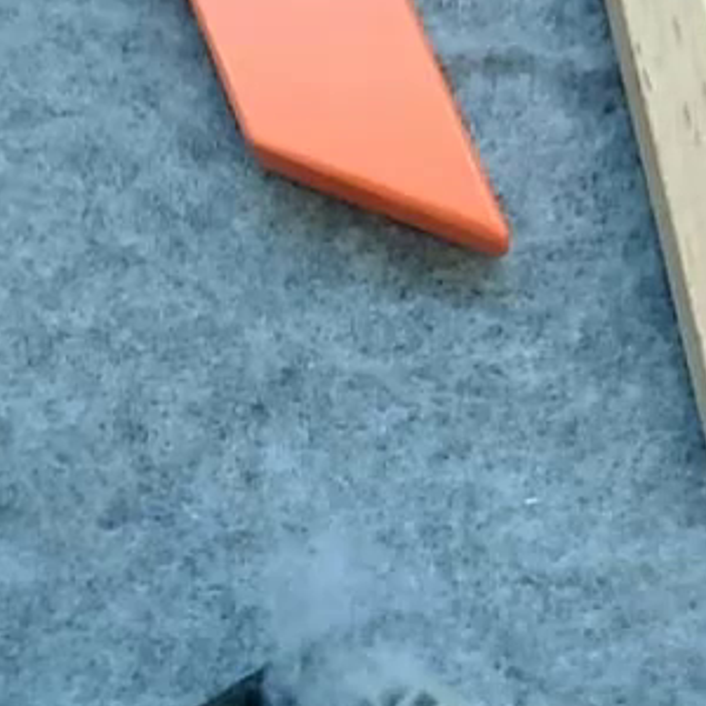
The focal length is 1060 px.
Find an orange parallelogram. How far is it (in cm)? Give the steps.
Pixel: (340, 95)
Endpoints: (244, 130), (430, 52)
Size in pixels = √((430 - 244)² + (130 - 52)²) = 202 px
True size ≈ 2.4 cm
Distance = focal length × true size / size in pixels = 1060 × 2.4 / 202 = 12.6 cm
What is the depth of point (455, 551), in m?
0.131
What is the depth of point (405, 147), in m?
0.126
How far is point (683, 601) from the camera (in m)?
0.127
